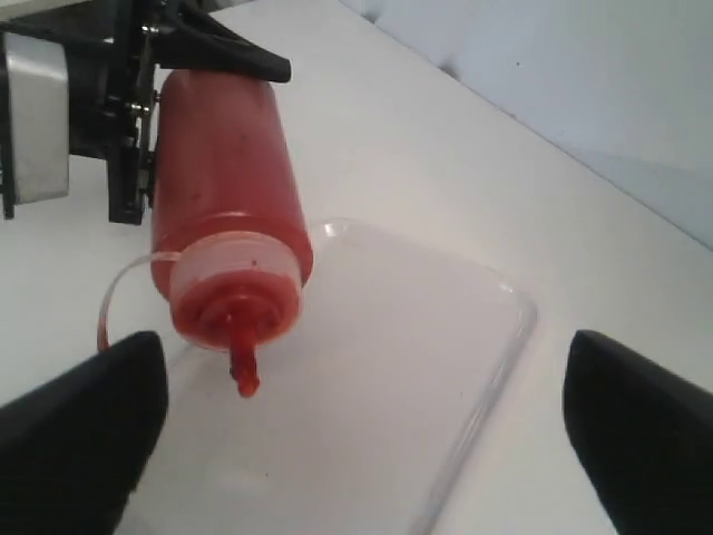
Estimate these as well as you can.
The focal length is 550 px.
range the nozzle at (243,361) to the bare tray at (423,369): 19 cm
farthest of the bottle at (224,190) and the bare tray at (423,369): the bare tray
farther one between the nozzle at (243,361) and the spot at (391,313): the spot at (391,313)
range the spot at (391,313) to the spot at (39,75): 24 cm
